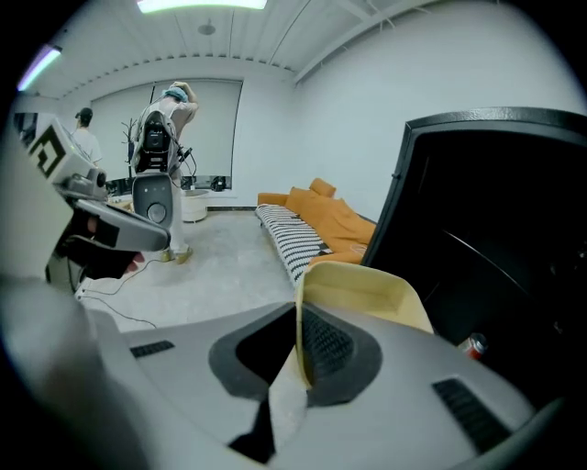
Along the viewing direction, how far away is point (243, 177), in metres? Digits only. 2.463
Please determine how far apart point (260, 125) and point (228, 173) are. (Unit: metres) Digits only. 1.109
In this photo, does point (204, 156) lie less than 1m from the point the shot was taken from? no
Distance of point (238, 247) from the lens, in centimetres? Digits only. 156.6
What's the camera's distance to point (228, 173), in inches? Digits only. 96.3
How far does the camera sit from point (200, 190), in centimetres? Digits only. 222.1
